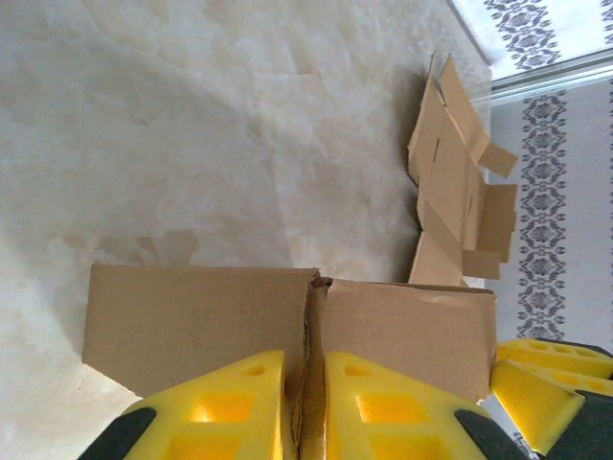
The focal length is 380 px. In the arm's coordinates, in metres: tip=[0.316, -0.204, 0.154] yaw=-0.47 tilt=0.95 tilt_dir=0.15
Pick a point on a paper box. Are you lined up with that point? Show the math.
Paper box: pixel (192, 321)
Where the gripper would land if it went straight down: (203, 341)
Gap right in the picture ≈ -0.001 m
Gap up in the picture ≈ 0.006 m
Picture right, in the arm's axes = (cos(yaw), sin(yaw)) = (cos(-0.47), sin(-0.47)) = (0.892, -0.453)
Picture up, in the arm's axes = (-sin(yaw), cos(yaw)) = (0.453, 0.892)
Move = gap right × picture right + gap up × picture up = -0.001 × (0.892, -0.453) + 0.006 × (0.453, 0.892) = (0.002, 0.006) m
Target = tip + move = (0.316, -0.204) + (0.002, 0.006) = (0.318, -0.198) m
Distance to move = √(0.002² + 0.006²) = 0.006 m
Lined up (within 0.02 m)? 0.006 < 0.02, so yes
